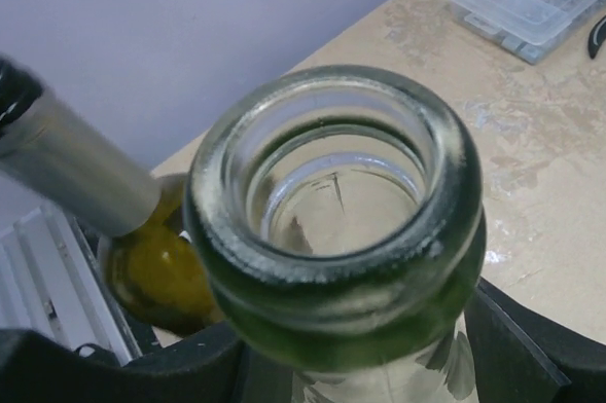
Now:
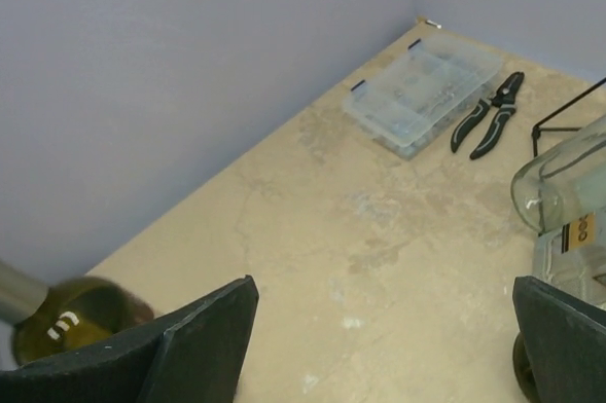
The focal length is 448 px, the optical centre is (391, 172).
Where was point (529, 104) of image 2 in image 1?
out of view
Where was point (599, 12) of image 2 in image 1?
out of view
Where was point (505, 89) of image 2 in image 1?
out of view
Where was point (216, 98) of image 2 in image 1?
out of view
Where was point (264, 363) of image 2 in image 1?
hidden
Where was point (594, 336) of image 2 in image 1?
on the gripper
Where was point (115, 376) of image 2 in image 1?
on the gripper
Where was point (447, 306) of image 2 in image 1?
out of view
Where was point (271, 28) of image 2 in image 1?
out of view
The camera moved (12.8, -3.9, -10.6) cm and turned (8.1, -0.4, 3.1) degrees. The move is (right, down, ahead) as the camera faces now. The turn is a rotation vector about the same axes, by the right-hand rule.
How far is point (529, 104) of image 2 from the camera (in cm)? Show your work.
In image 1: out of view, so can't triangulate
Depth by eye ≈ 61.6 cm
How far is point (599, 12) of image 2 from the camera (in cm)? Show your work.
In image 1: out of view, so can't triangulate
Depth by eye ≈ 56.4 cm
